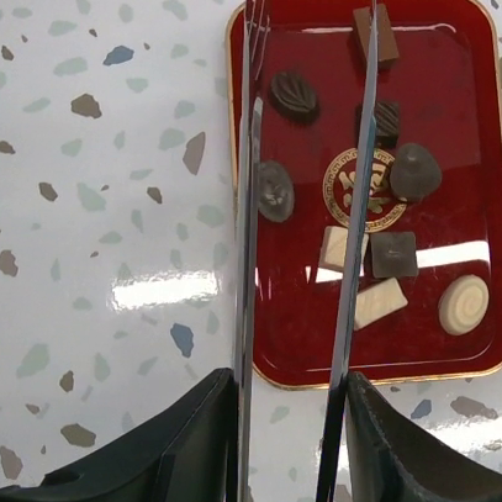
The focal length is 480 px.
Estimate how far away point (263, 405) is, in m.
0.296
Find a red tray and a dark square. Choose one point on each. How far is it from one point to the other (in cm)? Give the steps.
Red tray: at (443, 83), depth ≈ 31.3 cm
Dark square: at (394, 249), depth ≈ 28.5 cm
Difference in the image plane ≈ 11.8 cm
Depth difference = 31.3 − 28.5 = 2.8 cm
Distance = √(difference in the image plane² + depth difference²) = √(11.8² + 2.8²) = 12.1 cm
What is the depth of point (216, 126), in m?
0.303
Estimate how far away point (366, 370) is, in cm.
29.8
